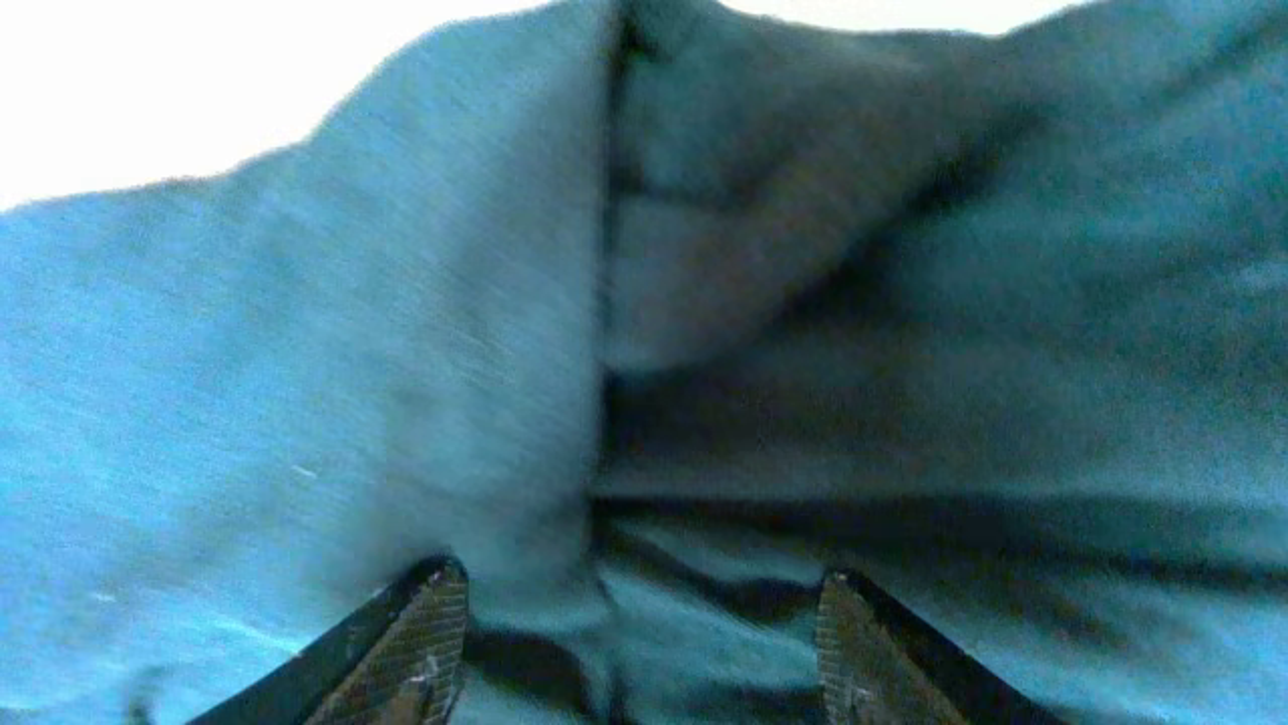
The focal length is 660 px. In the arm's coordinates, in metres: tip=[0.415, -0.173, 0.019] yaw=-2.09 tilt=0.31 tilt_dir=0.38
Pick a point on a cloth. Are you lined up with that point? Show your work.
Cloth: pixel (713, 303)
Spot straight below the gripper: (668, 532)
Gap right in the picture ≈ 0.006 m
Gap up in the picture ≈ 0.040 m
Picture right, in the arm's axes = (cos(yaw), sin(yaw)) = (cos(-2.09), sin(-2.09)) = (-0.496, -0.868)
Picture up, in the arm's axes = (-sin(yaw), cos(yaw)) = (0.868, -0.496)
Move = gap right × picture right + gap up × picture up = 0.006 × (-0.496, -0.868) + 0.040 × (0.868, -0.496) = (0.032, -0.025) m
New position = tip + move = (0.415, -0.173) + (0.032, -0.025) = (0.447, -0.198) m
Distance to move = √(0.032² + (-0.025)²) = 0.041 m
Lined up (within 0.02 m)? 0.041 ≥ 0.02, so no
